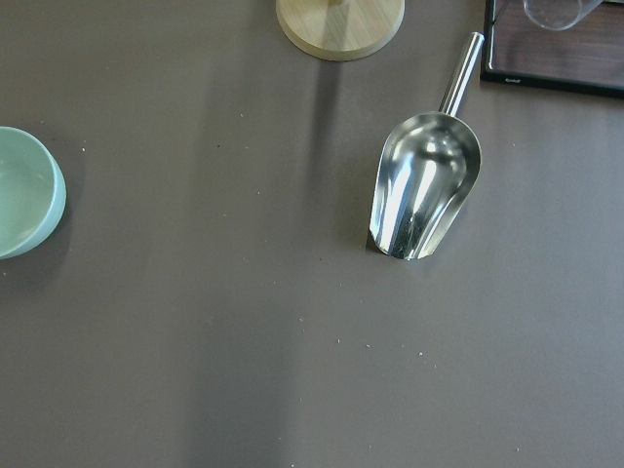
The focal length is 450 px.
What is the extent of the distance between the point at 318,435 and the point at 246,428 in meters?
0.068

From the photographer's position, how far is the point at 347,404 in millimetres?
429

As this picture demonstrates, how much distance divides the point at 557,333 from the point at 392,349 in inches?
6.40

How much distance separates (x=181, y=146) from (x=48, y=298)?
0.208 meters

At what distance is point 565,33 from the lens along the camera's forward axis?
1.686 ft

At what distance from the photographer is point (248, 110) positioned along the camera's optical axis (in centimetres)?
50.4

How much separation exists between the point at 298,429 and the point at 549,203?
343 mm

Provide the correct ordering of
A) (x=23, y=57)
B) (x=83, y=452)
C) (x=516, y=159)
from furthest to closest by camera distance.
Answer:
(x=23, y=57) → (x=516, y=159) → (x=83, y=452)

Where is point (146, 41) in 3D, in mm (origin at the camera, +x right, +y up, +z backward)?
(-195, 224, -527)

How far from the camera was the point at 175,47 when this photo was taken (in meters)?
0.524

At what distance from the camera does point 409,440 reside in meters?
0.420

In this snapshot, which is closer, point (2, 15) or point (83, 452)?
point (83, 452)

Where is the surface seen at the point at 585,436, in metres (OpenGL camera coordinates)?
(0.254, -0.191, -0.419)

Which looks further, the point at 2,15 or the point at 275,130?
the point at 2,15

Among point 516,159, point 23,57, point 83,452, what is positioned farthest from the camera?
point 23,57

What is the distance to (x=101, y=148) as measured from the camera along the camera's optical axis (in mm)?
496

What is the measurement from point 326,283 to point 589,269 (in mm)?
267

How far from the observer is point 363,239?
46.7cm

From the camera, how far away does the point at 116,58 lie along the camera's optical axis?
1.714 feet

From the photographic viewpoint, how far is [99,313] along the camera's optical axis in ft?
1.485

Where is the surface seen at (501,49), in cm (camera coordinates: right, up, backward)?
(21.3, 20.7, -50.9)

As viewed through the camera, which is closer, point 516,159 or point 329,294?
point 329,294

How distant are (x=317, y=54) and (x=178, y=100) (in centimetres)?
16.6
